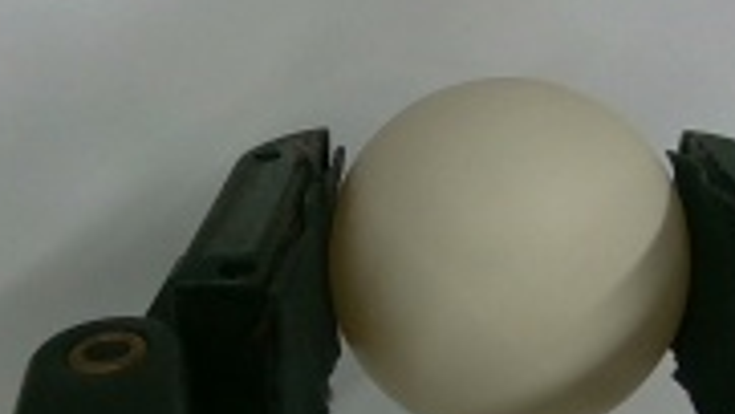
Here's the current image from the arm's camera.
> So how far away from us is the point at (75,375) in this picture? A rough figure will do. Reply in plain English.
The camera is separated from the point at (75,375) by 7 centimetres.
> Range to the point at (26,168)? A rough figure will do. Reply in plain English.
In this image, the depth of the point at (26,168) is roughly 18 centimetres.
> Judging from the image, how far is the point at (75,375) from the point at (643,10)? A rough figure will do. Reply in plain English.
Between the point at (75,375) and the point at (643,10), the distance is 15 centimetres.
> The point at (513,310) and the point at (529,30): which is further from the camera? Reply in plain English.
Between the point at (529,30) and the point at (513,310), the one that lies farther from the camera is the point at (529,30).
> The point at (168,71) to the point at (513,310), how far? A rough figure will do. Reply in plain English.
The distance from the point at (168,71) to the point at (513,310) is 12 centimetres.
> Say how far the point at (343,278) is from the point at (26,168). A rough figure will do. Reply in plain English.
Between the point at (343,278) and the point at (26,168), the distance is 11 centimetres.
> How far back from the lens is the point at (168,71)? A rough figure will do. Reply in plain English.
The depth at the point at (168,71) is 18 centimetres.
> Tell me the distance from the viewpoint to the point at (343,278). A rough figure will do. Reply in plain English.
The point at (343,278) is at a depth of 9 centimetres.
